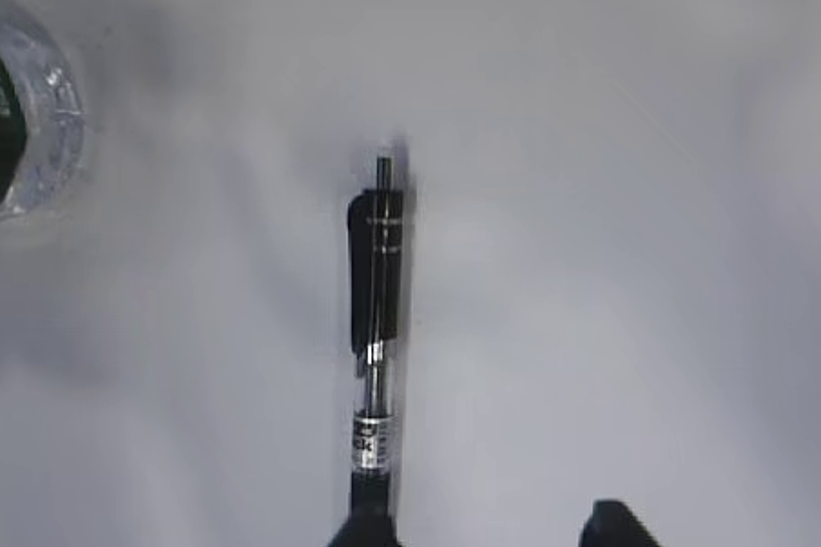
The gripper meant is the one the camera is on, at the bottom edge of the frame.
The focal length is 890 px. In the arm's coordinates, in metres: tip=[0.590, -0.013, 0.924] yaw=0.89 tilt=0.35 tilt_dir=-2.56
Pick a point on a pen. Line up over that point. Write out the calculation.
Pen: at (379, 209)
Where the gripper would land: (631, 291)
Gap right in the picture: about -0.069 m
Gap up in the picture: about 0.020 m
Picture right, in the arm's axes = (cos(yaw), sin(yaw)) = (cos(0.89), sin(0.89)) = (0.629, 0.777)
Picture up, in the arm's axes = (-sin(yaw), cos(yaw)) = (-0.777, 0.629)
Move = gap right * picture right + gap up * picture up = -0.069 * (0.629, 0.777) + 0.020 * (-0.777, 0.629) = (-0.059, -0.041) m
New position = tip + move = (0.590, -0.013) + (-0.059, -0.041) = (0.531, -0.054) m
Distance to move = sqrt((-0.059)^2 + (-0.041)^2) = 0.072 m
Lined up to begin with (within 0.02 m)? 0.072 >= 0.02, so no
